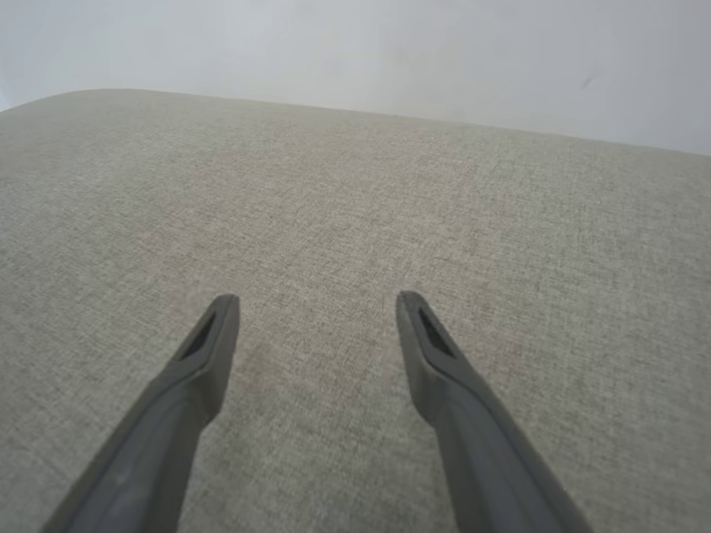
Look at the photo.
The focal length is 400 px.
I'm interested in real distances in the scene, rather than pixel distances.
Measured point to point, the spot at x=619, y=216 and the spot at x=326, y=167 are 135 millimetres apart.
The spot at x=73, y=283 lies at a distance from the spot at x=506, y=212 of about 182 millimetres.
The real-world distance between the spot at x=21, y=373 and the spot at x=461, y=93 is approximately 429 millimetres.
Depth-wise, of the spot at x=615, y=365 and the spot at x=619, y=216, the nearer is the spot at x=615, y=365.
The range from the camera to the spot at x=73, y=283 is 152 millimetres.
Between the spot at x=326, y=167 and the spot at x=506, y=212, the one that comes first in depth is the spot at x=506, y=212.
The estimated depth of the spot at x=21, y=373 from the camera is 125 millimetres.
